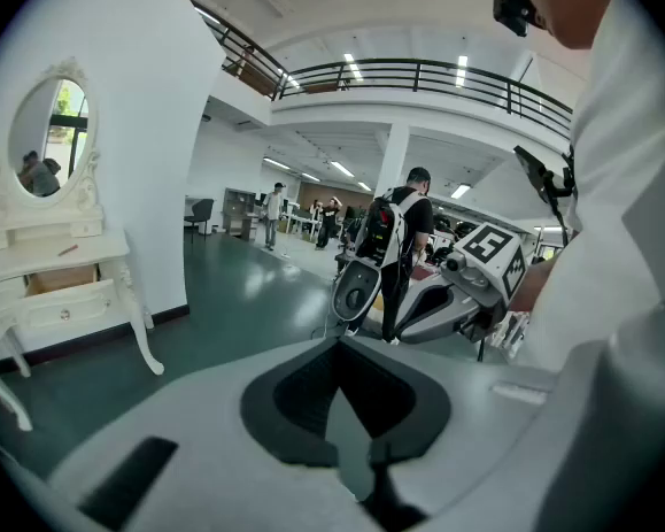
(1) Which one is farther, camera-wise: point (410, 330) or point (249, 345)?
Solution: Point (249, 345)
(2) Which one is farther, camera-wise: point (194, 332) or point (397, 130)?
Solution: Point (397, 130)
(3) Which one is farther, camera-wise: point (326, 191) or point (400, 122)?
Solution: Point (326, 191)
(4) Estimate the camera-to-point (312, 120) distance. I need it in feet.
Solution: 9.0 feet
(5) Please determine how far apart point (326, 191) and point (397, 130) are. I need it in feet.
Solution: 11.6 feet
